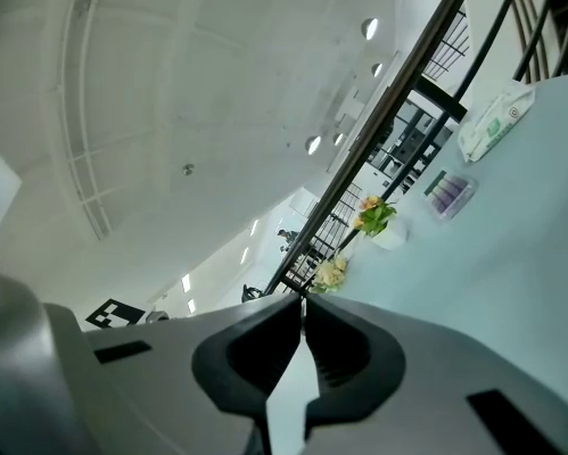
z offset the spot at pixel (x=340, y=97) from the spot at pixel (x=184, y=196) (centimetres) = 150
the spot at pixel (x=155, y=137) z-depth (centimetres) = 205
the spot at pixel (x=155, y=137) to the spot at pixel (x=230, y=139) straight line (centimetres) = 141
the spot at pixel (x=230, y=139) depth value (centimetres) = 310
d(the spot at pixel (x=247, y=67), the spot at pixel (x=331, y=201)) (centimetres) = 315
